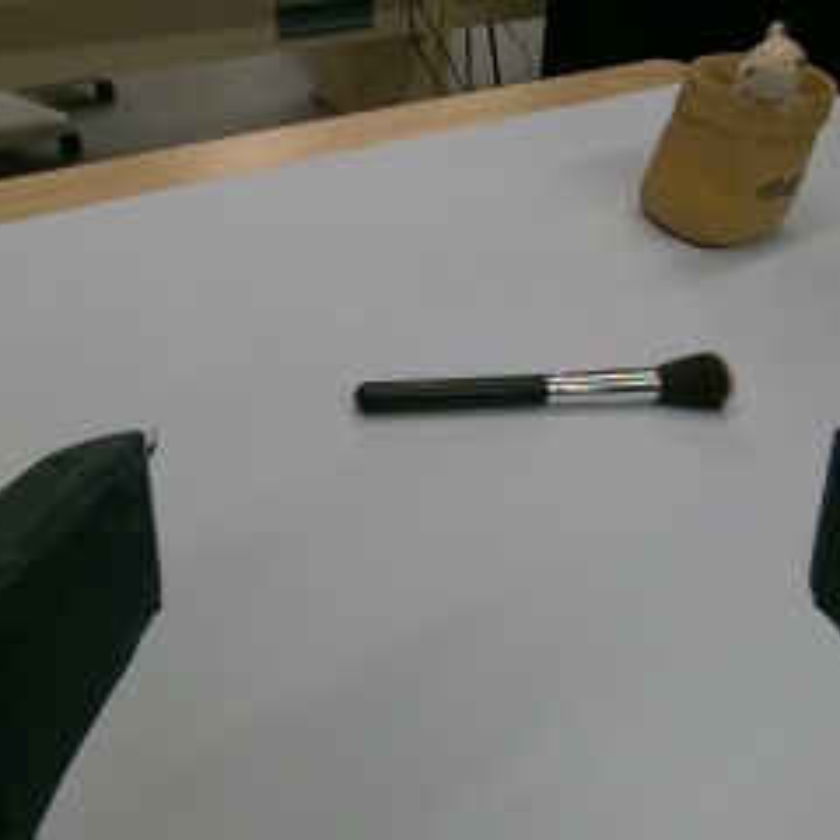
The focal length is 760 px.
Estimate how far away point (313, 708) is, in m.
0.204
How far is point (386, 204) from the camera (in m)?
0.418
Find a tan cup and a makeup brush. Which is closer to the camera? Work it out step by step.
Tan cup: pixel (729, 166), depth ≈ 37.5 cm
Makeup brush: pixel (687, 383), depth ≈ 29.8 cm
Comparison: 29.8 < 37.5
Closer to the camera: makeup brush
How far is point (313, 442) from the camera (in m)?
0.279
